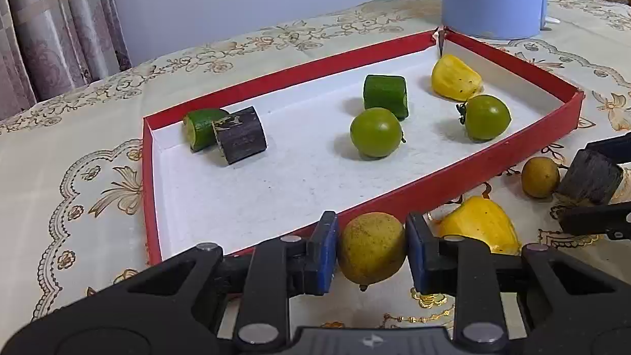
Operator: The worktop @ (58, 198) — depth?
Robot: Relative to the camera, the worktop @ (58, 198) sits at a depth of 0.244 m.
Operator: The small brownish-yellow fruit @ (540, 178) — depth?
Robot: Relative to the camera, the small brownish-yellow fruit @ (540, 178) sits at a depth of 0.222 m.
Operator: The dark chunk @ (240, 135) — depth?
Robot: Relative to the camera, the dark chunk @ (240, 135) sits at a depth of 0.260 m.
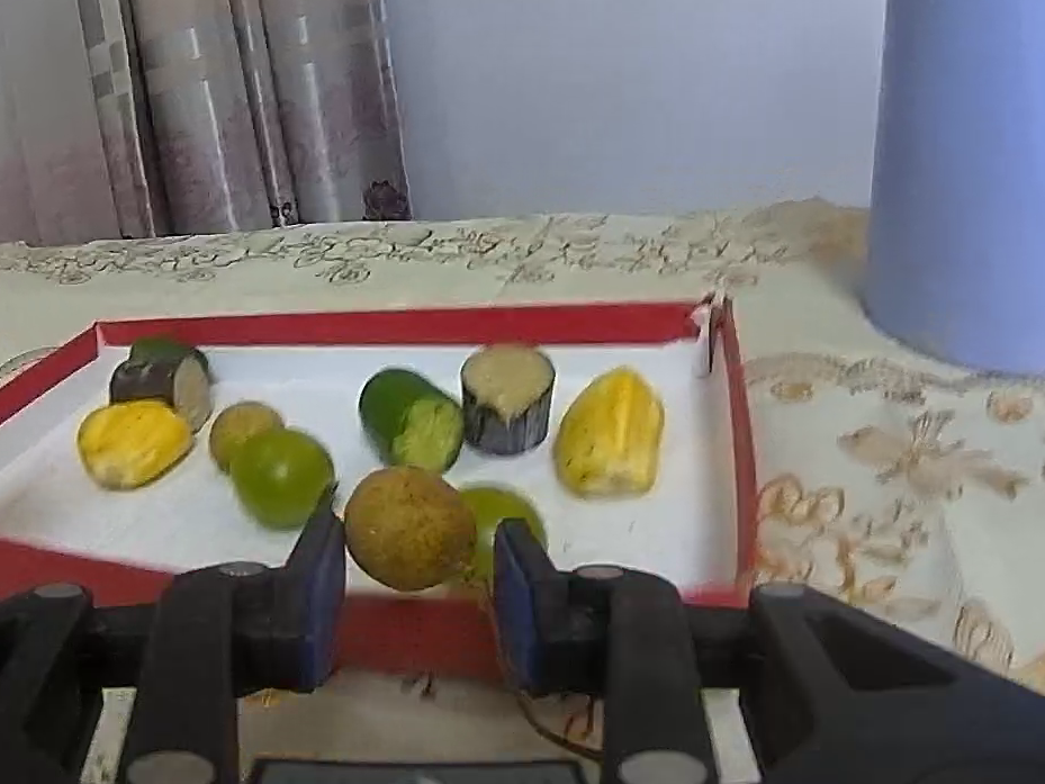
Operator: The cut green cucumber chunk @ (411, 417) — depth?
Robot: Relative to the camera, the cut green cucumber chunk @ (411, 417) sits at a depth of 0.296 m.
Operator: The yellow jackfruit-like segment @ (611, 448) — depth?
Robot: Relative to the camera, the yellow jackfruit-like segment @ (611, 448) sits at a depth of 0.271 m.
Operator: The pale blue electric kettle @ (1027, 111) — depth?
Robot: Relative to the camera, the pale blue electric kettle @ (1027, 111) sits at a depth of 0.277 m.
